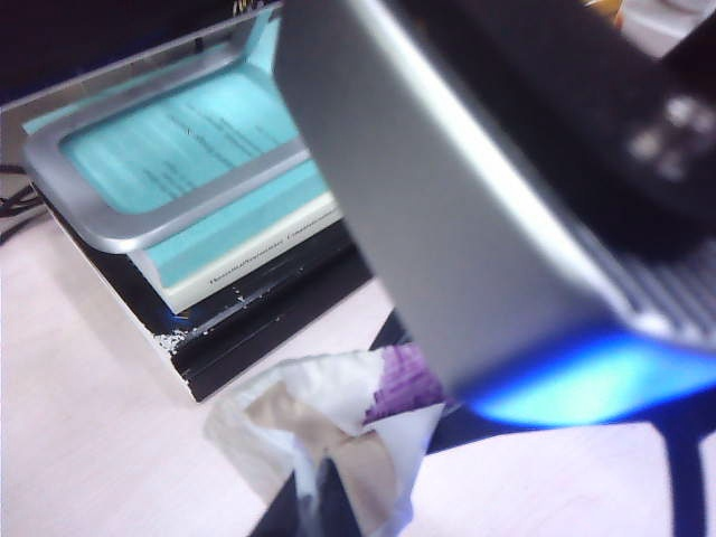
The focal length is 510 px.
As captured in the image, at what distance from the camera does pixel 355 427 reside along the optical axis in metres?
0.13

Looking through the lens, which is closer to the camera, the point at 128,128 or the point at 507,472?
the point at 507,472

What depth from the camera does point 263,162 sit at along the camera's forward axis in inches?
13.68

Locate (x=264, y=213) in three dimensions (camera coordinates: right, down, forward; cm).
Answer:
(-6.9, -3.8, 34.2)

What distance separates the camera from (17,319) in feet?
1.24

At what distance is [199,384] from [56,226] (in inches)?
8.60

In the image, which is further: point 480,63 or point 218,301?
point 218,301

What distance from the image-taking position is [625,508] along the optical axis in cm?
31.4

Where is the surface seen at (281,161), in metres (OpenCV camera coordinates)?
(-0.059, -0.075, 0.350)

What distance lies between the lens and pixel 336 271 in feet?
1.27

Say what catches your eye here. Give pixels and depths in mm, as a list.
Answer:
- packet (336, 403): 130 mm

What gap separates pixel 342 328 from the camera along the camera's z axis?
38.7cm

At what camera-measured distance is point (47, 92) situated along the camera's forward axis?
258 mm

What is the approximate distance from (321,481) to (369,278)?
1.078ft

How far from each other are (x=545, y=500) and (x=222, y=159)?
0.31 m

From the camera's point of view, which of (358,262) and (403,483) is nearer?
(403,483)

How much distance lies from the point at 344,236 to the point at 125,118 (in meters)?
0.18

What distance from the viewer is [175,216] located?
1.020 ft
